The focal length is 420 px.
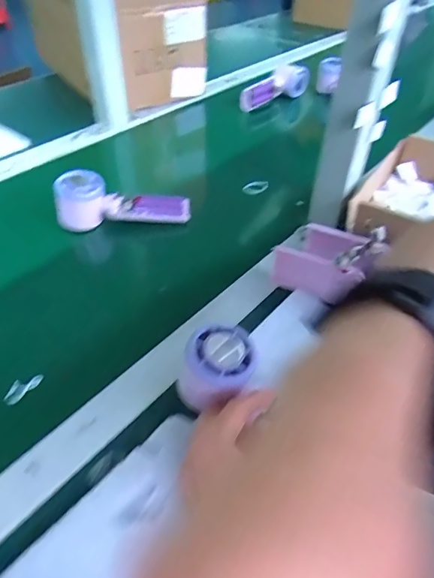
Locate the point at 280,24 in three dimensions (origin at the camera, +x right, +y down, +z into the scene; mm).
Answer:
(203, -845, 1339)

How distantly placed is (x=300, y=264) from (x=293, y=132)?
38.98 inches

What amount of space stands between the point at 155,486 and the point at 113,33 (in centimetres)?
64.3

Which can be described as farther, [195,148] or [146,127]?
[195,148]

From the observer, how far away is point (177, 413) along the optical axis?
346 mm

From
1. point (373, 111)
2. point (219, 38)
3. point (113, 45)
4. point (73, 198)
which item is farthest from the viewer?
point (219, 38)

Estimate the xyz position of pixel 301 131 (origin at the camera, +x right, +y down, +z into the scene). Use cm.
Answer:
(25.7, -47.9, 127.6)

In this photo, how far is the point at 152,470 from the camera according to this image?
1.042 ft

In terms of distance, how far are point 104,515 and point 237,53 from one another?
54.44 inches

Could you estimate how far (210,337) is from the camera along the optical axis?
0.332m

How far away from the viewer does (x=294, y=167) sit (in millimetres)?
1472

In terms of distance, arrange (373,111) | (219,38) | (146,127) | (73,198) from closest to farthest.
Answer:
1. (373,111)
2. (73,198)
3. (146,127)
4. (219,38)

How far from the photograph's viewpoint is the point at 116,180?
80.2cm

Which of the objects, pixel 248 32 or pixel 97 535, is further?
pixel 248 32

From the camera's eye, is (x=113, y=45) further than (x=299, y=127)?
No

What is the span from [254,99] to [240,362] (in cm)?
66.0

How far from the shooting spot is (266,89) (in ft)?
2.704

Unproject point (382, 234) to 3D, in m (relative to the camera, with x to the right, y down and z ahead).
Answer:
(0.171, -0.056, 0.434)

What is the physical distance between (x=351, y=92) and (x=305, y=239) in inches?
6.64

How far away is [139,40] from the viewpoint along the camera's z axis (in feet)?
2.333

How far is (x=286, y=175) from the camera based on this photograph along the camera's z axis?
1526 millimetres

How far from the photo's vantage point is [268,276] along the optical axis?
1.540 feet

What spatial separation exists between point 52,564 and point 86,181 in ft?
1.347
